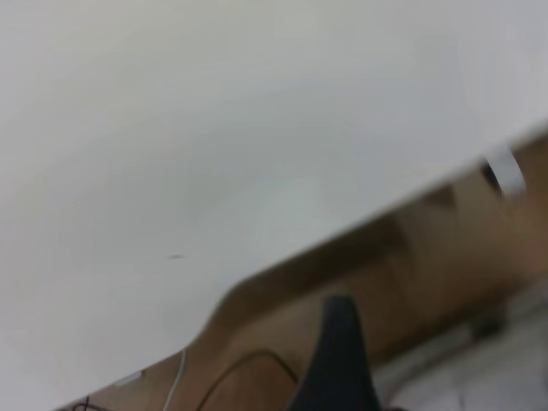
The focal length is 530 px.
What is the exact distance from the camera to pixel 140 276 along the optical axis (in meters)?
0.348

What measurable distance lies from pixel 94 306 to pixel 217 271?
81 mm

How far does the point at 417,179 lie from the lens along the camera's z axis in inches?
14.39

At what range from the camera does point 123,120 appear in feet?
1.207

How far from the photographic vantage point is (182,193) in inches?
14.17

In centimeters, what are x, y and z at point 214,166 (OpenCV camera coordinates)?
(-4.1, -2.7, 36.5)

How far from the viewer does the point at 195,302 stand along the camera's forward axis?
0.345m

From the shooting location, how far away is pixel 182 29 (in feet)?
1.295

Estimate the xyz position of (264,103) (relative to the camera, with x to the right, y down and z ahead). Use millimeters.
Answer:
(-6, -72, 377)

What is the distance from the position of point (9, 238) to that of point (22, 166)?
4.9 cm

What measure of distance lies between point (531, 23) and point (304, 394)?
0.403 m

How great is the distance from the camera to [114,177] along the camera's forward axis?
360 mm

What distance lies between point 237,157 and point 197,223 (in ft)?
0.175

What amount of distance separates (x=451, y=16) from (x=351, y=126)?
11.8 cm

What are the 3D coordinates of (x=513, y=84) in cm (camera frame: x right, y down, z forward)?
(17.2, -8.7, 38.5)

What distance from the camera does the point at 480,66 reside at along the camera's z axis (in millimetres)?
388

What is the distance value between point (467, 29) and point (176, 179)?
0.789 ft

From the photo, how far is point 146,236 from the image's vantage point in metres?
0.353
